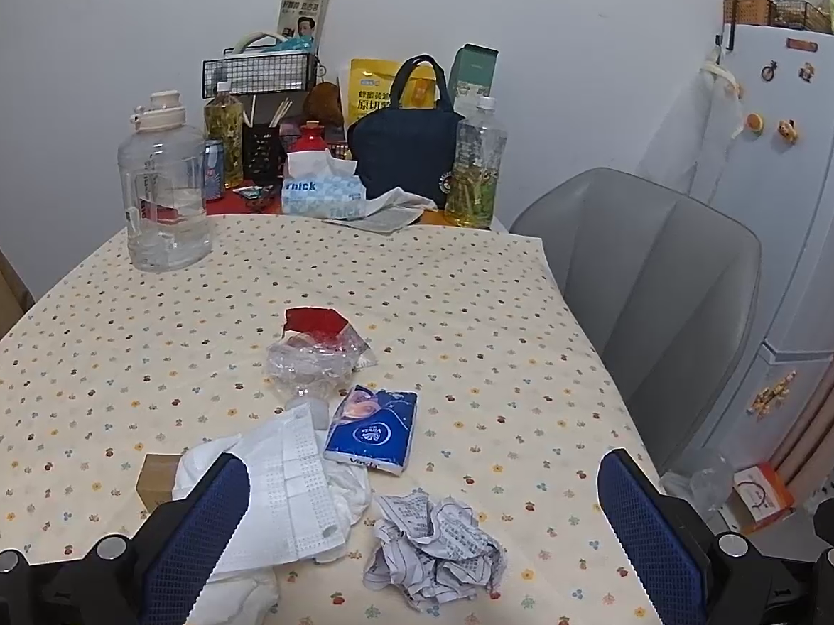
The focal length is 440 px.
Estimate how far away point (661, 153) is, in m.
1.07
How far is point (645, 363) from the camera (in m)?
0.65
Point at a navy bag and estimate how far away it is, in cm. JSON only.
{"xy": [400, 145], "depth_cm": 73.6}
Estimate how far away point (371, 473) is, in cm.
28.7
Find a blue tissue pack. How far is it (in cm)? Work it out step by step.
Location: (372, 425)
Opposite edges: (333, 418), (411, 435)
Span in pixels = √((411 - 333)² + (435 - 418)²) = 80 px
Actual span ≈ 5.8 cm
Depth = focal length × actual span / span in pixels = 440 × 5.8 / 80 = 31.9 cm
